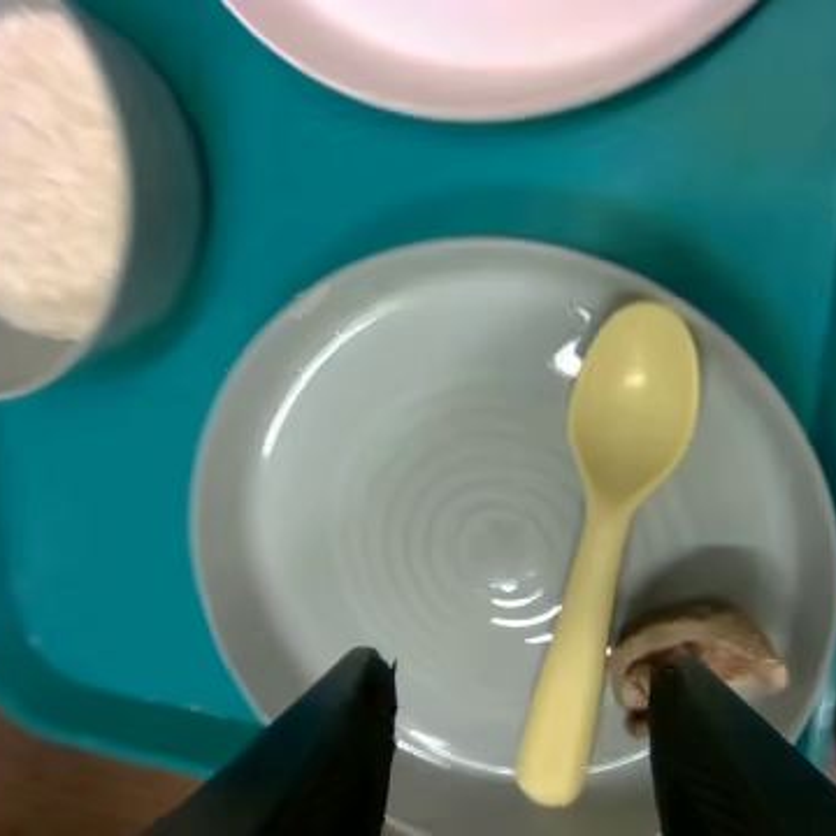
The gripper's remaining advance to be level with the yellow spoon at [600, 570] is 11.0cm.
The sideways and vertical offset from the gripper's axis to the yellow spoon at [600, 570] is 2.3cm to the right and 6.2cm down.
